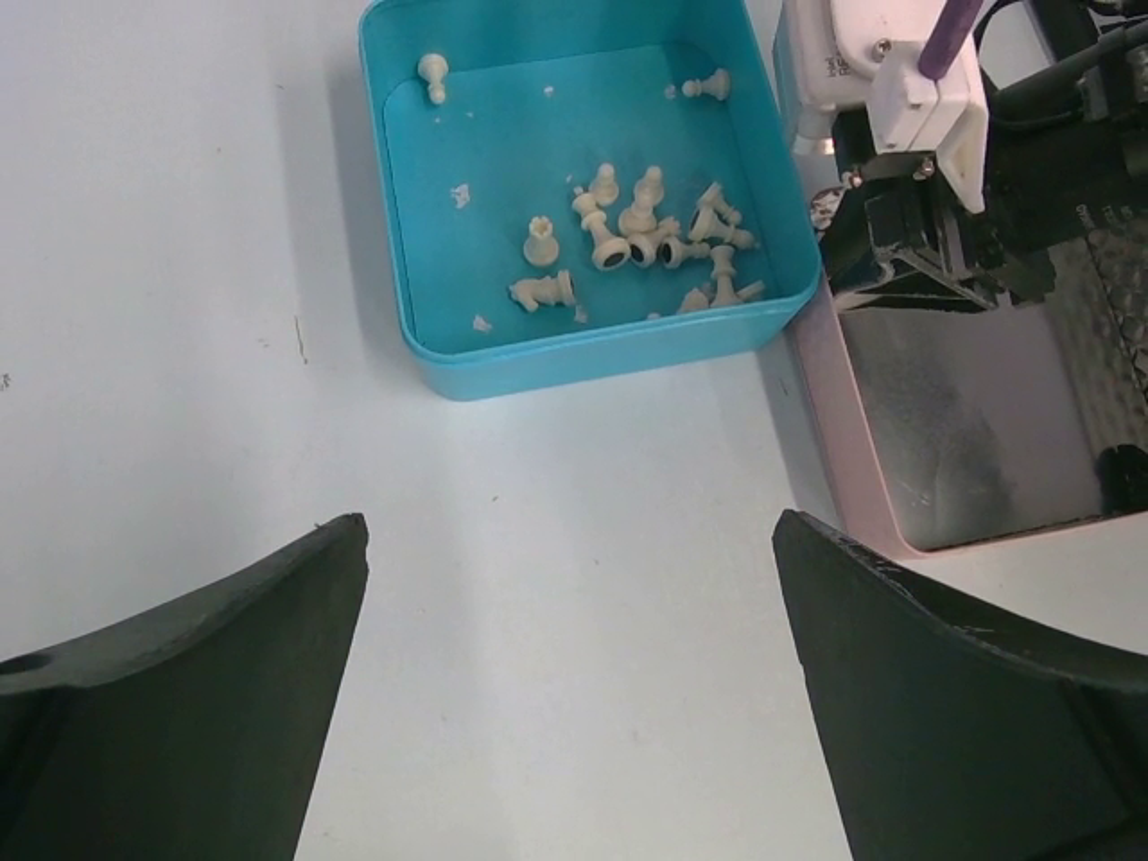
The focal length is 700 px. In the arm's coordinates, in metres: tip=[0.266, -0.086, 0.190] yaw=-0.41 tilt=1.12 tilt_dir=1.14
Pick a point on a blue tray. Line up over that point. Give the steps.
Blue tray: at (560, 85)
Going straight down, the gripper lands at: (562, 568)
Offset right in the image ≈ 0.000 m
Offset up in the image ≈ 0.256 m
Image right, in the arm's axes = (cos(yaw), sin(yaw)) = (cos(-0.41), sin(-0.41)) = (0.917, -0.399)
Image up, in the arm's axes = (-sin(yaw), cos(yaw)) = (0.399, 0.917)
Move = offset right * image right + offset up * image up = 0.000 * (0.917, -0.399) + 0.256 * (0.399, 0.917) = (0.102, 0.235) m
Target = tip + move = (0.266, -0.086) + (0.102, 0.235) = (0.368, 0.149) m
Length of the move = sqrt(0.102^2 + 0.235^2) = 0.256 m
Lined up before the move (within 0.02 m)? 0.256 >= 0.02, so no
